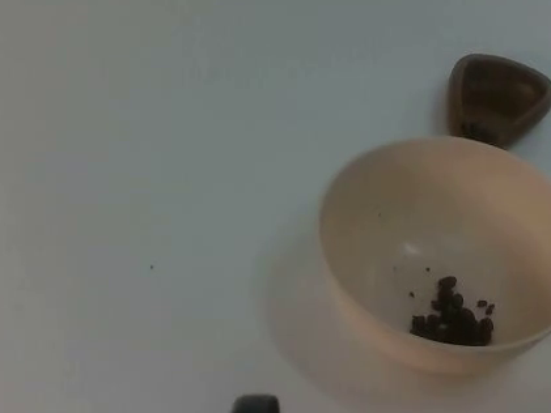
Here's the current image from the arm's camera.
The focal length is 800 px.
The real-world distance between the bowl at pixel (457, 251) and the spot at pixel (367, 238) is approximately 2.3 inches.
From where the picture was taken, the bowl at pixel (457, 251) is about 19.4 inches away.
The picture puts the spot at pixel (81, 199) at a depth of 20.5 inches.
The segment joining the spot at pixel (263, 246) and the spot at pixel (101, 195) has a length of 4.4 inches.
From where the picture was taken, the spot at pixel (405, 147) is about 18.2 inches away.
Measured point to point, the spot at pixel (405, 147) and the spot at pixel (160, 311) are 6.7 inches apart.
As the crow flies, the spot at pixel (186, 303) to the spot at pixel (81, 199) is 4.3 inches.
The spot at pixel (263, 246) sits 19.6 inches from the camera.
